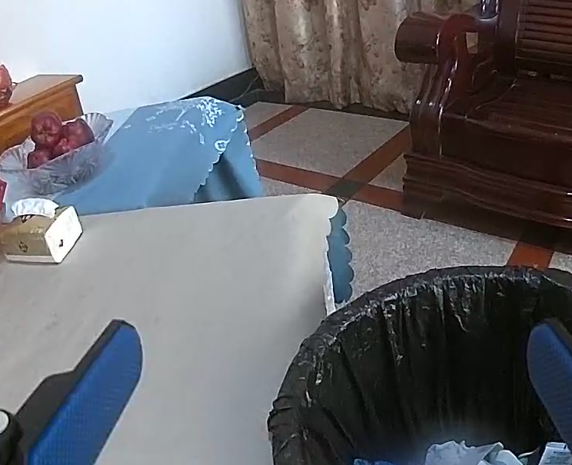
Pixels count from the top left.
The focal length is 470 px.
The surface at (543, 383): less than 0.08 m from camera? -> No.
The surface at (174, 97): less than 5 m from camera? -> Yes.
The surface at (290, 392): less than 0.7 m from camera? -> Yes.
The surface at (243, 144): less than 0.6 m from camera? -> No.
The surface at (320, 410): less than 0.76 m from camera? -> Yes.
